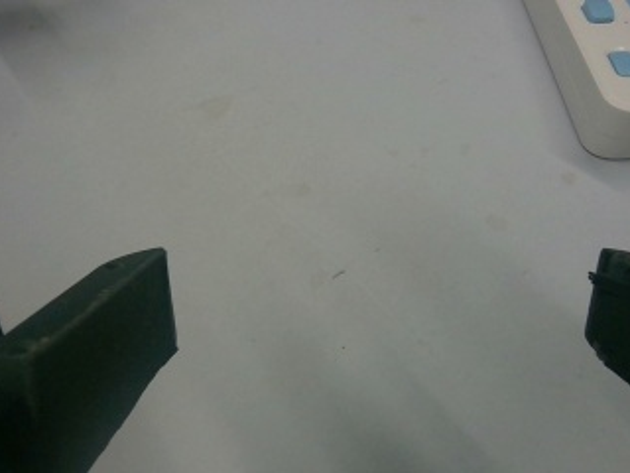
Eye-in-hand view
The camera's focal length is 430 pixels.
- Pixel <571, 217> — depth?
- 17.2 cm
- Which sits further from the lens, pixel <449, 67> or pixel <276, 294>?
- pixel <449, 67>
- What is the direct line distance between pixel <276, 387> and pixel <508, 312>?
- 8.9 cm
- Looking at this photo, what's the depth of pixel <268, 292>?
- 17.4 cm
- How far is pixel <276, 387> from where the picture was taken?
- 15.1 cm
